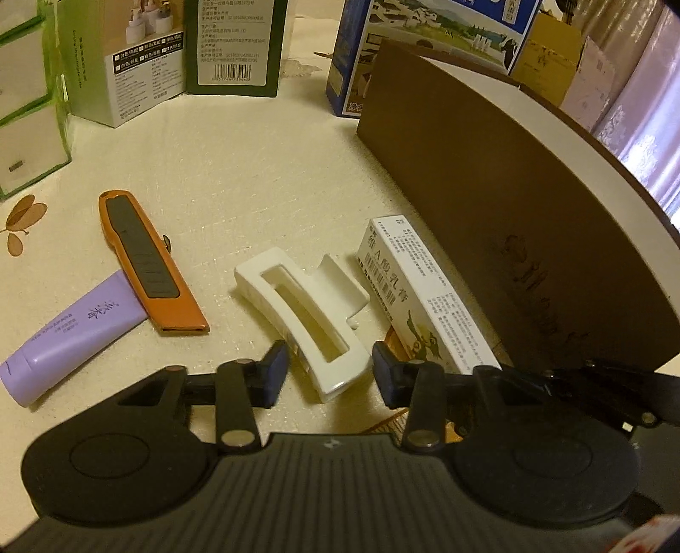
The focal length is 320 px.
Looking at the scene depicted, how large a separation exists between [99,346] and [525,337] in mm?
261

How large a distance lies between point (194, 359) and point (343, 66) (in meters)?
0.35

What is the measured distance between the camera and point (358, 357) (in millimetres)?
151

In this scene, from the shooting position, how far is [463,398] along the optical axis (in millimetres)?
92

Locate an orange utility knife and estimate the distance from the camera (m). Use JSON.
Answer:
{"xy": [148, 263], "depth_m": 0.169}

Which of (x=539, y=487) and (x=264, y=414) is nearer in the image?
(x=539, y=487)

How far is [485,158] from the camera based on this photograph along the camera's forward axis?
183 millimetres

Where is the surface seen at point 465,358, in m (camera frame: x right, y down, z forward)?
(0.067, 0.043, 0.143)

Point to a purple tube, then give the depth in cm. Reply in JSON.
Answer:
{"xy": [72, 333], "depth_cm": 13.0}

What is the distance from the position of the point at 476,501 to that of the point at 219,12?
1.462 ft

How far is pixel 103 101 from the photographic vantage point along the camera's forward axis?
0.26m

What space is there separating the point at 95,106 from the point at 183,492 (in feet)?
1.37

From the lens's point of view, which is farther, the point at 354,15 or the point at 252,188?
the point at 354,15

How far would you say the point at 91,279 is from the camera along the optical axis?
0.17 meters

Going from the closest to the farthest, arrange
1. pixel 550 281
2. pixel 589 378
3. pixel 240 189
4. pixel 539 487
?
pixel 539 487
pixel 589 378
pixel 550 281
pixel 240 189

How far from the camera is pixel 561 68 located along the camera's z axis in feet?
2.23

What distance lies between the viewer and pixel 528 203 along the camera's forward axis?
159mm

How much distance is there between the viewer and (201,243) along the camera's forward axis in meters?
0.21

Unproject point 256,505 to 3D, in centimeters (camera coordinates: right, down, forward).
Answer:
(-1.3, 4.0, 4.2)
